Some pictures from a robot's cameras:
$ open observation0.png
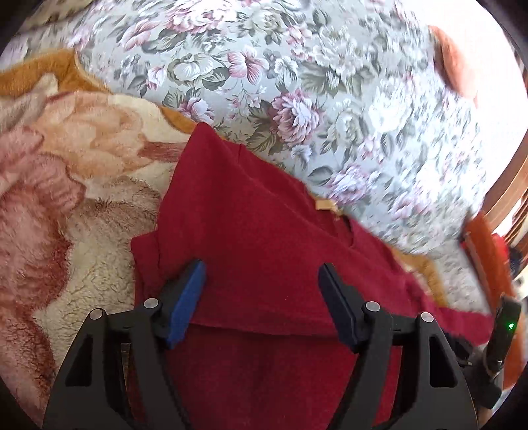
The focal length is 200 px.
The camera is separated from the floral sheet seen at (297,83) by 26 centimetres.
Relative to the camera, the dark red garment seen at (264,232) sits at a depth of 14 centimetres.
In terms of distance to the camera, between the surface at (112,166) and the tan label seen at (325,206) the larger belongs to the tan label seen at (325,206).
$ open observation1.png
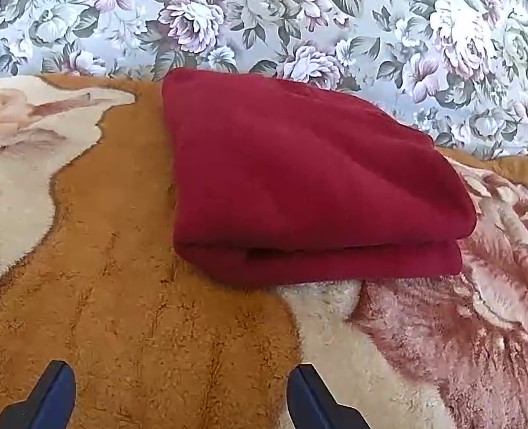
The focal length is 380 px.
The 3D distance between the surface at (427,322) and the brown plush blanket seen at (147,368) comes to 16 centimetres.
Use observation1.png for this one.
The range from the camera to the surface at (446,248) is 23 centimetres.
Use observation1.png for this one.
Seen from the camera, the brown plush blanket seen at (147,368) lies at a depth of 15 centimetres.
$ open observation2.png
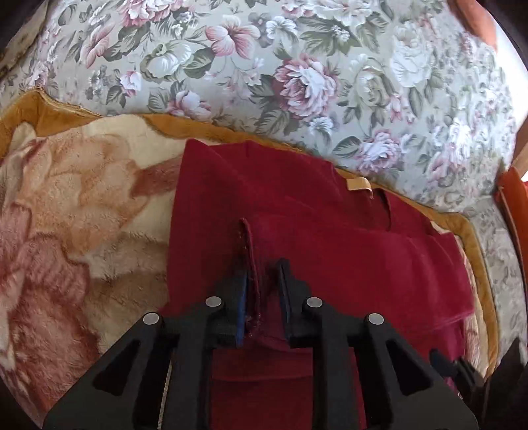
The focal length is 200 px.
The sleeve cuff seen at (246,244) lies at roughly 12 centimetres from the camera.
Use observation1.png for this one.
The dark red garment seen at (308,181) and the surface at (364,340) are 8 centimetres apart.
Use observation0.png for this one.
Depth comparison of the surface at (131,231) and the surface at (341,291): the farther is the surface at (131,231).
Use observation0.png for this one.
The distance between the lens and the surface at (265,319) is 11 centimetres.
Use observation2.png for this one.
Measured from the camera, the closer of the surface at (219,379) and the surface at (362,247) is the surface at (219,379).
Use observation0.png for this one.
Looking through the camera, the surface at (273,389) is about 8 centimetres away.
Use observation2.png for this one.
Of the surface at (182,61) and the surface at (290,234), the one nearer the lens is the surface at (290,234).
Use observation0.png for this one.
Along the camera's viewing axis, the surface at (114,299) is 8 centimetres out.
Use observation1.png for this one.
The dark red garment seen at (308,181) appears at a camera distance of 19 centimetres.
